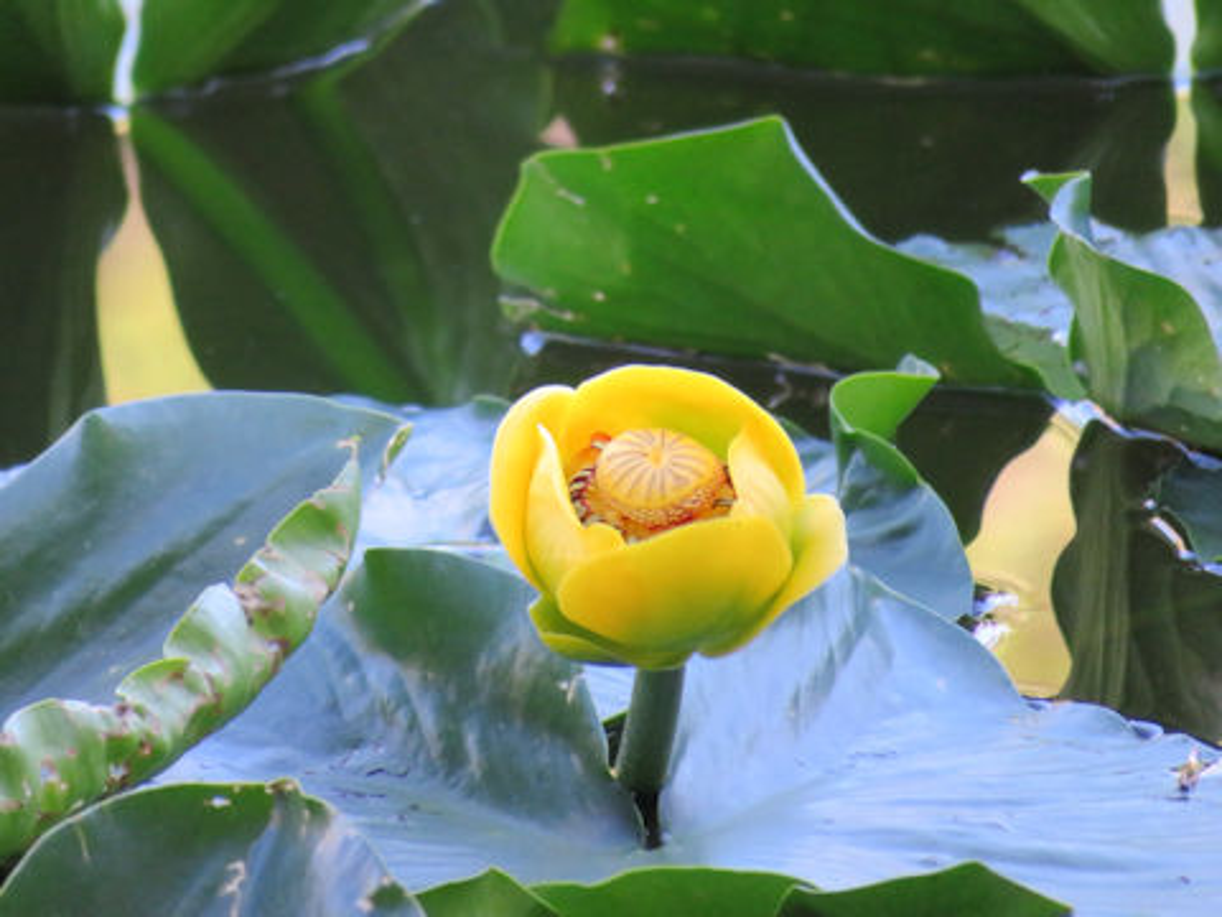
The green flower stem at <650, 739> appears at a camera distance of 597 millimeters.
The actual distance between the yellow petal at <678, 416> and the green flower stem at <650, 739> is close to 77 millimeters.
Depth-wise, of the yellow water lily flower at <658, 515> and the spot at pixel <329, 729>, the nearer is the yellow water lily flower at <658, 515>.
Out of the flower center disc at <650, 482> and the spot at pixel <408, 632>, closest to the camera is the flower center disc at <650, 482>.
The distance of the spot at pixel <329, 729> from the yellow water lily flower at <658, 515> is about 128 millimeters.
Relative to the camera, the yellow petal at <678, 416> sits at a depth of 553 millimeters.
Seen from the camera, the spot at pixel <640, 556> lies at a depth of 519 millimeters.
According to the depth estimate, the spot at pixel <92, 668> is 588 millimeters from the camera.
